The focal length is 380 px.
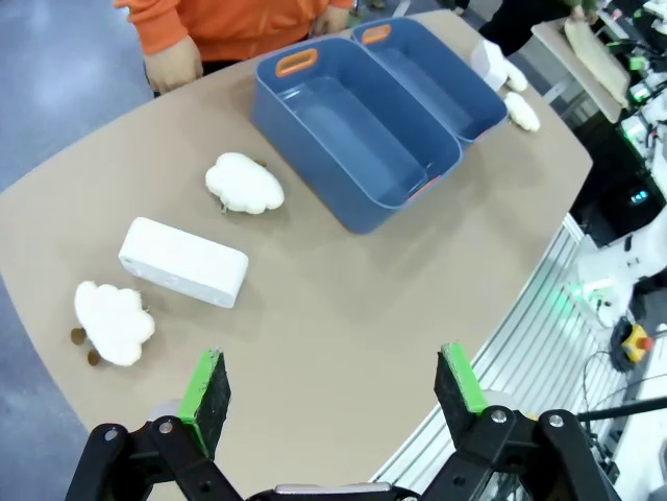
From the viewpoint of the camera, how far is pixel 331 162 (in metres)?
0.442

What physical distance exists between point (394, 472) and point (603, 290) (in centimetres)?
70.2

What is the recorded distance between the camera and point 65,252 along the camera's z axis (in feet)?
1.261

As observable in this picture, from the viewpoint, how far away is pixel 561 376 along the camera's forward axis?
0.736m

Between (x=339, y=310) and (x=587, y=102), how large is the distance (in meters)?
3.225

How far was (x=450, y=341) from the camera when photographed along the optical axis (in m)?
0.509

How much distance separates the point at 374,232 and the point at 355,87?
25.9cm

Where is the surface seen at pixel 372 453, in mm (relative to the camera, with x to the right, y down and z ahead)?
(48, 241, 419)

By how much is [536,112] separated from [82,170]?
0.987 metres

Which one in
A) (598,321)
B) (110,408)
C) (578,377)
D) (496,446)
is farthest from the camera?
(598,321)

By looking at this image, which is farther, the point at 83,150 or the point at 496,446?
the point at 83,150

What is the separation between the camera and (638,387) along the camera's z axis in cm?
80.1

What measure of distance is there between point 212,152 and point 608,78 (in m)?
2.158

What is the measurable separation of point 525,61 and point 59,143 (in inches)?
138.98

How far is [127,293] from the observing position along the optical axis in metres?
0.363

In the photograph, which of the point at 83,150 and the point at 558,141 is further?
the point at 558,141

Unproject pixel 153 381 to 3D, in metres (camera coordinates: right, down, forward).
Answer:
(-0.200, 0.139, 0.373)

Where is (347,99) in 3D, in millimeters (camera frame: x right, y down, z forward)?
(24, -264, 603)

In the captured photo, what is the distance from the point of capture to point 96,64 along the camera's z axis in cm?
147.9

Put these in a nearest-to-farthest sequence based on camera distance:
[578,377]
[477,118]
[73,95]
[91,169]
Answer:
1. [91,169]
2. [477,118]
3. [578,377]
4. [73,95]

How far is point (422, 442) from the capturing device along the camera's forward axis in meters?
0.582

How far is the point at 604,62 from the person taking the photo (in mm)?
1628

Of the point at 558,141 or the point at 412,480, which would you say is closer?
the point at 412,480
